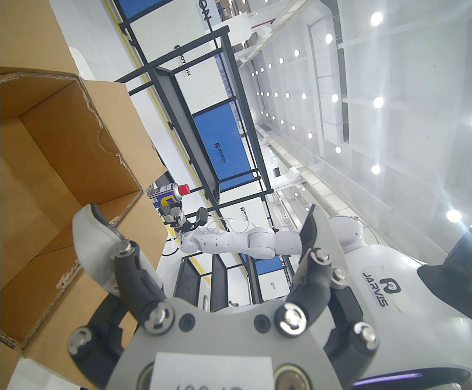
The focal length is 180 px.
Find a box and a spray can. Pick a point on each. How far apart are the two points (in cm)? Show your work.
Box: pixel (76, 144), depth ≈ 32.6 cm
Spray can: pixel (169, 194), depth ≈ 57.5 cm
Difference across the image ≈ 14.0 cm
Depth difference = 57.5 - 32.6 = 24.9 cm
Total distance = √(difference across the image² + depth difference²) = √(14.0² + 24.9²) = 28.6 cm
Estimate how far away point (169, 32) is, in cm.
224.9
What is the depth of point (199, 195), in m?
3.307
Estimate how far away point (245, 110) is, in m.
0.839
